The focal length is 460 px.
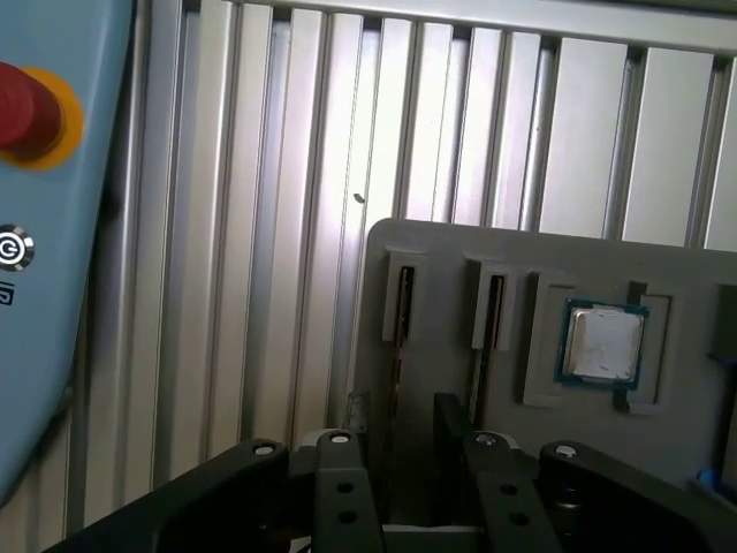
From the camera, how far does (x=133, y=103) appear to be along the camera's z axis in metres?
0.198

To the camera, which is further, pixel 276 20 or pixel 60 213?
pixel 276 20

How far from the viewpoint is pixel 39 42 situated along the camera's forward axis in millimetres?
165

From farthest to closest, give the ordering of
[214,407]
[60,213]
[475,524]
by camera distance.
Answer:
[214,407], [60,213], [475,524]

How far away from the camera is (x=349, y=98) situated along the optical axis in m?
0.201

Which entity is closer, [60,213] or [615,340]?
[60,213]

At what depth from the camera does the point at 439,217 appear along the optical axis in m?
0.207

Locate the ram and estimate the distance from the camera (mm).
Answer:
[397,381], 202 mm

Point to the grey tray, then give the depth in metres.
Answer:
(679, 416), 0.207 metres

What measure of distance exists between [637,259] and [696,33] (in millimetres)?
103

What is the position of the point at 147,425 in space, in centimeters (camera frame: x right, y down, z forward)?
(-10.5, 6.8, 21.3)

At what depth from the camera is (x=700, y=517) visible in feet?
0.270

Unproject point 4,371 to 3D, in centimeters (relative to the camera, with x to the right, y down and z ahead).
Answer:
(-14.3, 3.5, 17.7)

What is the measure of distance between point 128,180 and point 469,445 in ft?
0.592

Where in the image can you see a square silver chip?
[601,343]

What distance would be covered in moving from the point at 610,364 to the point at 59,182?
0.233m

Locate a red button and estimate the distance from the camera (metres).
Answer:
(25, 110), 0.150 metres

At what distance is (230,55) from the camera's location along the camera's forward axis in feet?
0.653

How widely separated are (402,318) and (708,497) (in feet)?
0.530

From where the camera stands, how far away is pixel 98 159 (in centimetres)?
17.5

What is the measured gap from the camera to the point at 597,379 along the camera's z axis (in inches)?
7.67
